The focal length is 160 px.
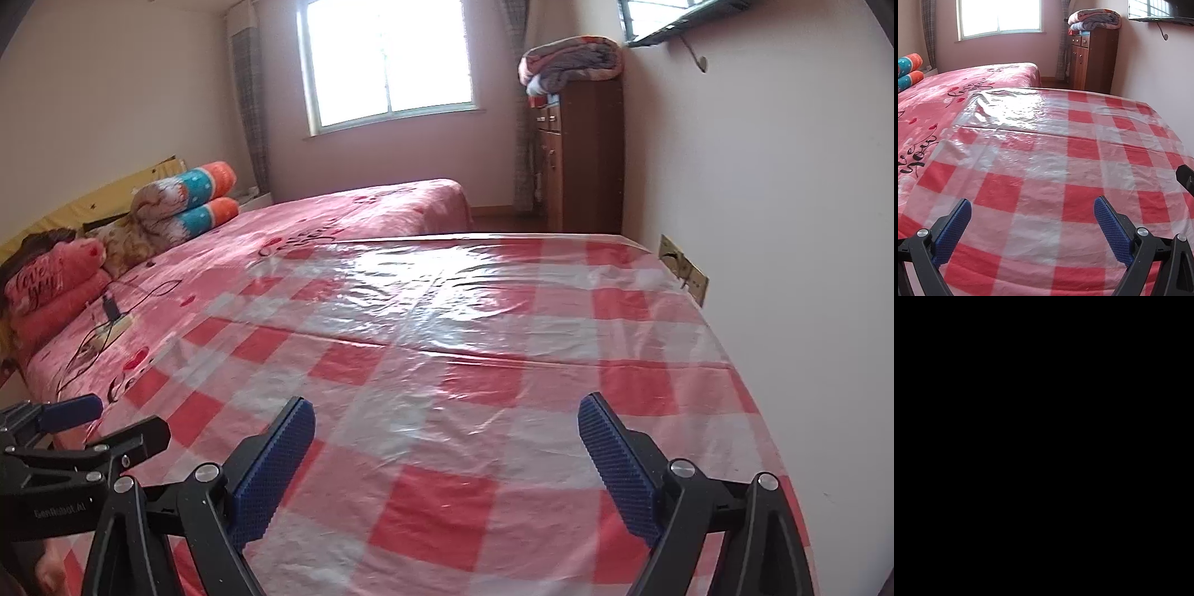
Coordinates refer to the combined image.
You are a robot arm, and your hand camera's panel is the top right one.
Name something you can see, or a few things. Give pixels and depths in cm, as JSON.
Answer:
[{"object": "red-and-white checked plastic tablecloth", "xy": [1060, 152], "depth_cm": 26.5}]

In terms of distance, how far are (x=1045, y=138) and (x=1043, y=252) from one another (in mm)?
197

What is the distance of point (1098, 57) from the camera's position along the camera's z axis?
134.6cm

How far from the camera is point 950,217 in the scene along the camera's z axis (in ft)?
0.250

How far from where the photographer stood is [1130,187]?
0.213 metres

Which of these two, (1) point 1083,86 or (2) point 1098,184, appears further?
(1) point 1083,86

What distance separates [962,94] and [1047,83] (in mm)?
1869

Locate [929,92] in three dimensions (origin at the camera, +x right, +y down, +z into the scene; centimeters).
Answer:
(-82.8, -42.2, 87.4)

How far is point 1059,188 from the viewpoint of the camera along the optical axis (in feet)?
0.690

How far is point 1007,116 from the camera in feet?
1.130

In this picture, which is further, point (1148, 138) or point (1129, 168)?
point (1148, 138)

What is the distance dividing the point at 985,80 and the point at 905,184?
851 millimetres

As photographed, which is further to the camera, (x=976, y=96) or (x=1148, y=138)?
(x=976, y=96)

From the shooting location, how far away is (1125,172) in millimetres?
237

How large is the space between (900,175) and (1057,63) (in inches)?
100.77

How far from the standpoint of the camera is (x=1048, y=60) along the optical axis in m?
2.341

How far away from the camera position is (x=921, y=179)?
0.644ft

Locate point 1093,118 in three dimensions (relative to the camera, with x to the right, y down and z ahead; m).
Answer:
(0.114, -0.069, 0.359)
